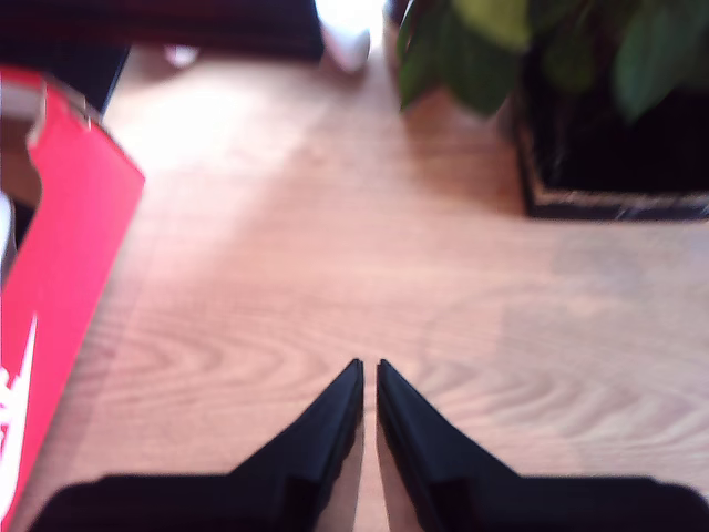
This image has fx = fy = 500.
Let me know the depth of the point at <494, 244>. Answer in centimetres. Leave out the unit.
33
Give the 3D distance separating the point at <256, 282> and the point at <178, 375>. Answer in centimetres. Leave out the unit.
7
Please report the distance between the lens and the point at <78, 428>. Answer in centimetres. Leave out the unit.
31
